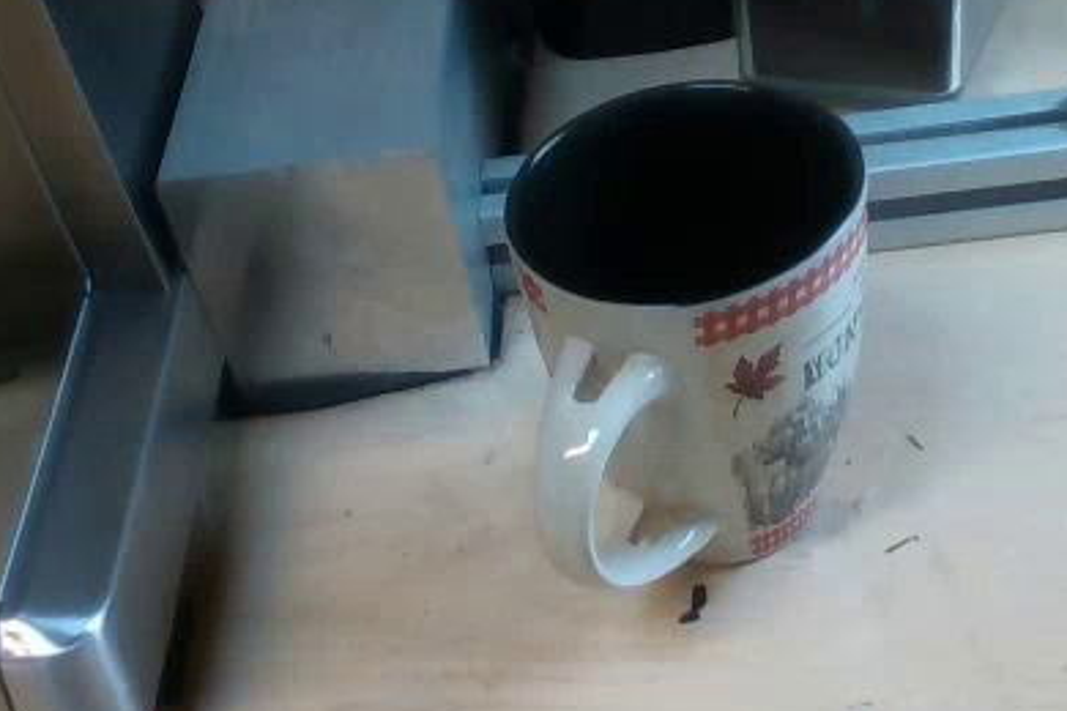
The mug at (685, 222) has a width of 7 centimeters.
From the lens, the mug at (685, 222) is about 42 centimeters away.
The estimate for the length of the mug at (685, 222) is 12 centimeters.
